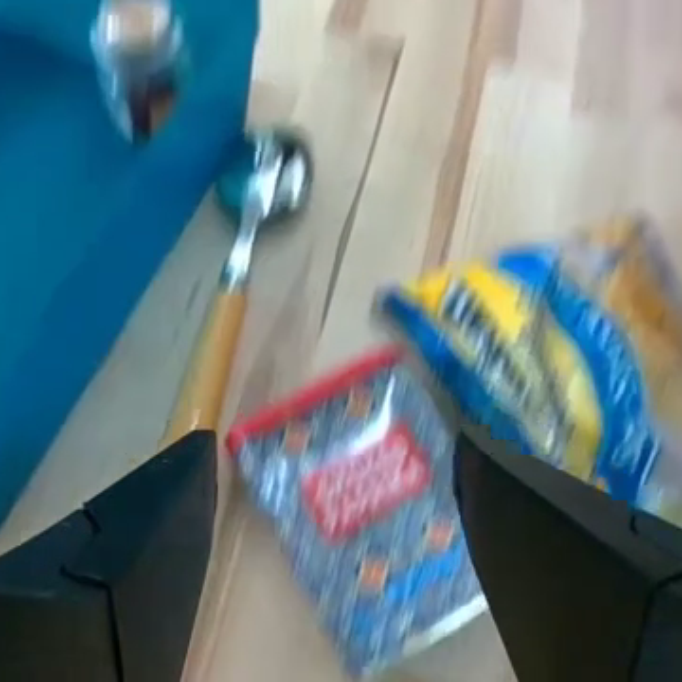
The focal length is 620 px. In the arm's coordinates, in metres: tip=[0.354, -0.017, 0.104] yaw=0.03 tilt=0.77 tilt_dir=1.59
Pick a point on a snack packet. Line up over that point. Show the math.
Snack packet: pixel (343, 453)
Where the gripper would land: (317, 521)
Error right in the image ≈ 0.009 m
Error up in the image ≈ 0.020 m
Image right, in the arm's axes = (cos(yaw), sin(yaw)) = (cos(0.03), sin(0.03)) = (1.000, 0.030)
Image up, in the arm's axes = (-sin(yaw), cos(yaw)) = (-0.030, 1.000)
Move = error right · image right + error up · image up = 0.009 · (1.000, 0.030) + 0.020 · (-0.030, 1.000) = (0.008, 0.020) m
Target = tip + move = (0.354, -0.017) + (0.008, 0.020) = (0.362, 0.003) m
Distance to move = √(0.008² + 0.020²) = 0.022 m
Lined up to begin with (within 0.02 m)? 0.022 ≥ 0.02, so no
